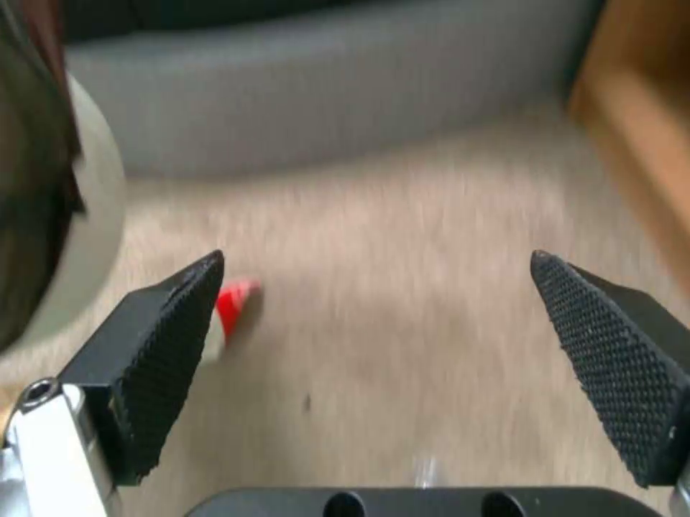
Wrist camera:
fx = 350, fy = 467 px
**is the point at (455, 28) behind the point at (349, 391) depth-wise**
yes

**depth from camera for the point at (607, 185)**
around 58.1 cm

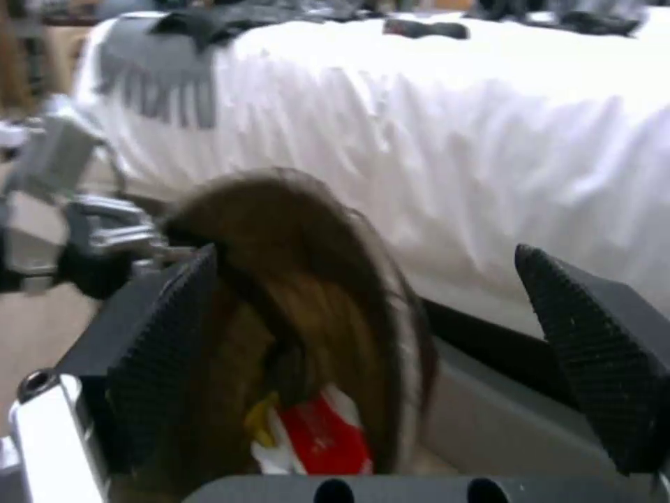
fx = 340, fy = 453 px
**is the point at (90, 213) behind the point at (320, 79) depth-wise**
no

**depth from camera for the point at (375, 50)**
around 54.6 cm

